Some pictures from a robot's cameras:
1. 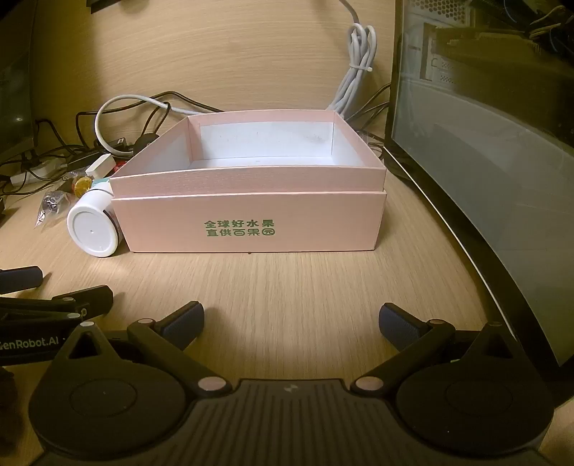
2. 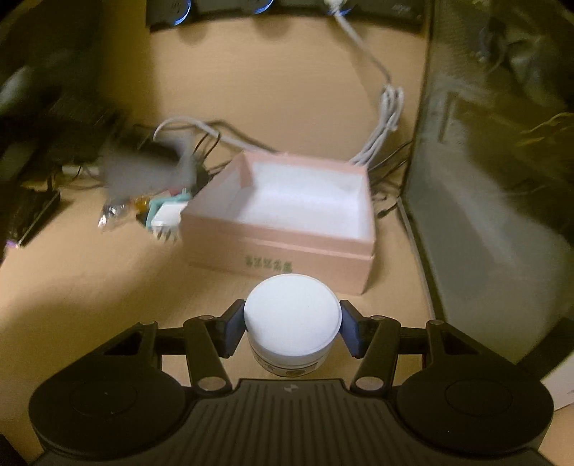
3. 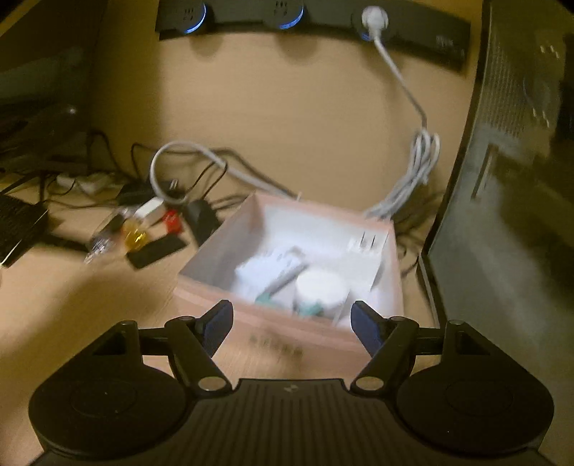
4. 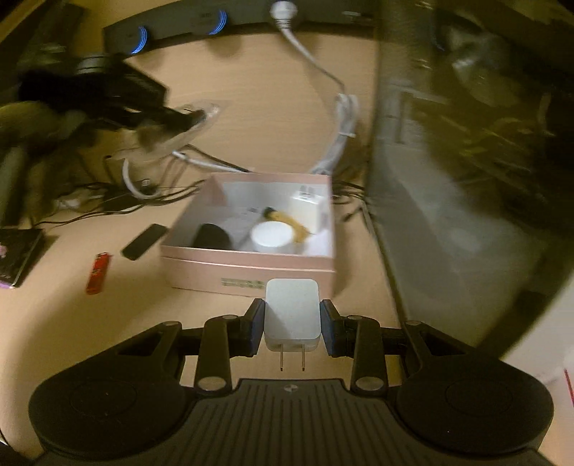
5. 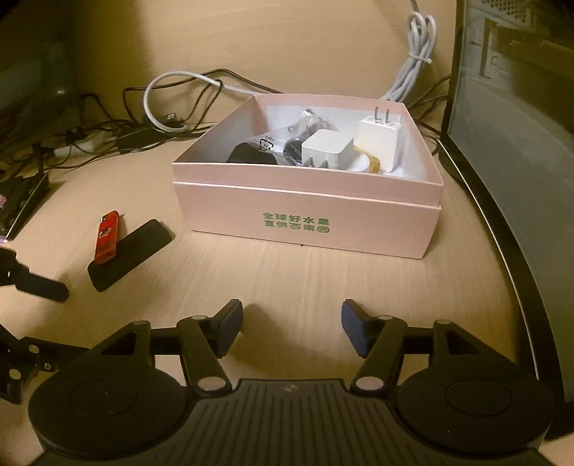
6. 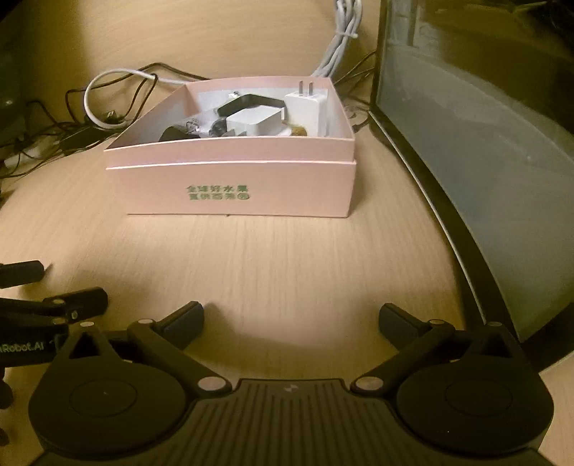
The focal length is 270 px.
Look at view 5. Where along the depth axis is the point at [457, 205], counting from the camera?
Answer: 23.6 centimeters
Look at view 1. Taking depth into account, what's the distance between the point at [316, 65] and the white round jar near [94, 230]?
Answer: 36.1 centimeters
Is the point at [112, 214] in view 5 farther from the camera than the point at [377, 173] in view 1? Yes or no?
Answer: Yes
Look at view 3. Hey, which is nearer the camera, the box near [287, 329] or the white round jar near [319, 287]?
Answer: The box
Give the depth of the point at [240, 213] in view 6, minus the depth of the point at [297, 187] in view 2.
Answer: -22.2 centimeters
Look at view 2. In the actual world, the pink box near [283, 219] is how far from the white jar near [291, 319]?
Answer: 26.4 centimeters
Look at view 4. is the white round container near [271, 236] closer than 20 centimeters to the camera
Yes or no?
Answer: No
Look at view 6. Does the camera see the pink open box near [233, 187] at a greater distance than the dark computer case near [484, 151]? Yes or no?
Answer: Yes
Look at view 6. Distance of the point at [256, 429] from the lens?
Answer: 4.4 centimeters
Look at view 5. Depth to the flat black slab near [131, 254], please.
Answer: 20.2 centimeters
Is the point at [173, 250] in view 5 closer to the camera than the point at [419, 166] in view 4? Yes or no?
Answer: Yes
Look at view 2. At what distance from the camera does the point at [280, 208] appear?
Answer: 39.8 centimeters
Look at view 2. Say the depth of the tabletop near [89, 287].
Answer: 25.2 centimeters
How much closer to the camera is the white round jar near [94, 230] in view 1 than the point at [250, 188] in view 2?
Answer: 24.8 centimeters
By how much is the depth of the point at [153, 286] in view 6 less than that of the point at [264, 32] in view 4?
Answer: 18.9 centimeters
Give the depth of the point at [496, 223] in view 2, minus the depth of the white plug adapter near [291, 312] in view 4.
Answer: 3.7 centimeters
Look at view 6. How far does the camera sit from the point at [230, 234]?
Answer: 18.7 centimeters
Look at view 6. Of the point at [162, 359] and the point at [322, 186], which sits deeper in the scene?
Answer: The point at [322, 186]
